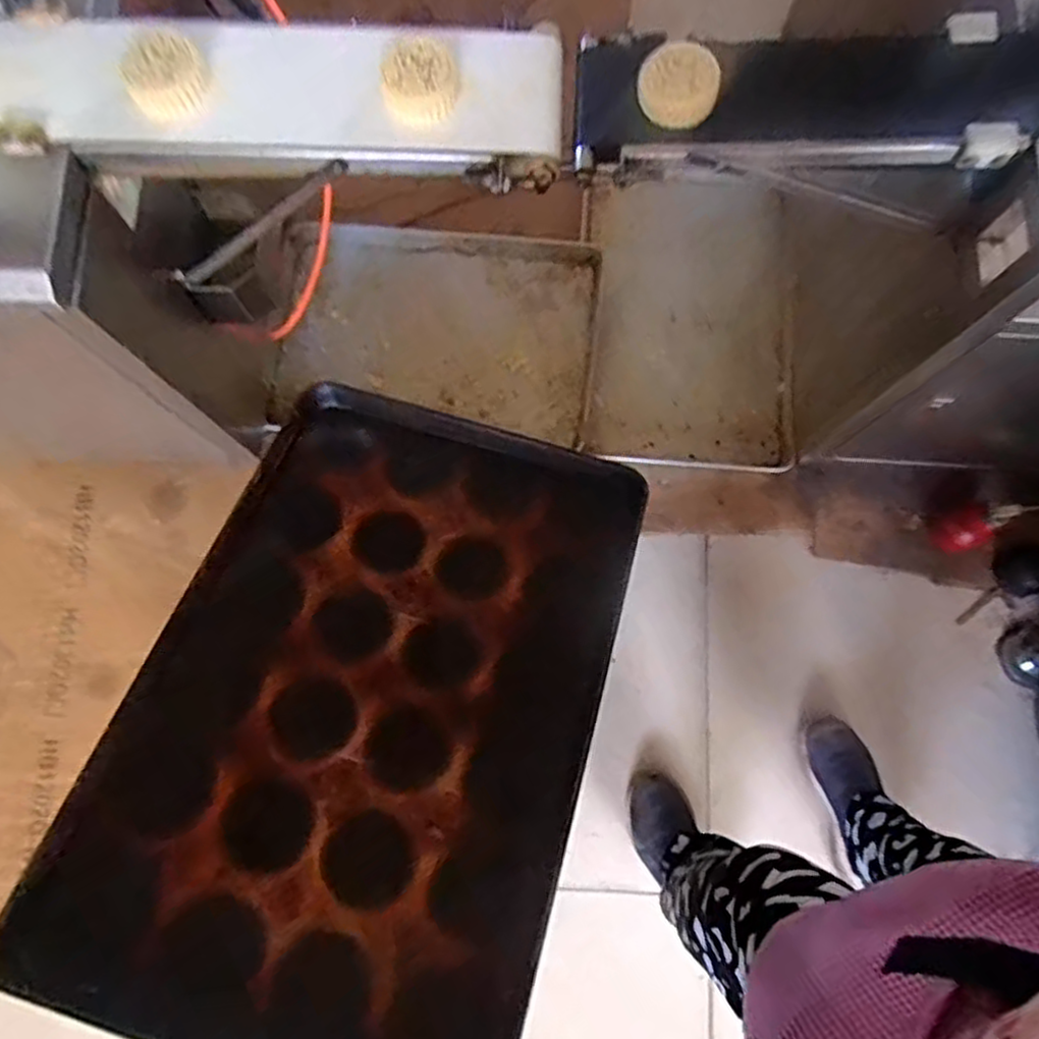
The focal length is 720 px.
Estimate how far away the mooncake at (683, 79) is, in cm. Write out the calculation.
Edge pixels: (678, 39), (678, 131)
Real span ≈ 8.3 cm
Apparent span = 131 - 39 = 92 px
Distance from the camera = focal length · real span / apparent span = 720 · 8.3 / 92 = 65.0 cm
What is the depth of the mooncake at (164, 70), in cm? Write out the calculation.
Edge pixels: (164, 28), (164, 125)
Real span ≈ 8.9 cm
Apparent span = 125 - 28 = 97 px
Distance from the camera = focal length · real span / apparent span = 720 · 8.9 / 97 = 66.1 cm
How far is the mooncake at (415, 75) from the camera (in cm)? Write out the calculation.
Edge pixels: (419, 34), (419, 129)
Real span ≈ 8.7 cm
Apparent span = 129 - 34 = 95 px
Distance from the camera = focal length · real span / apparent span = 720 · 8.7 / 95 = 65.9 cm
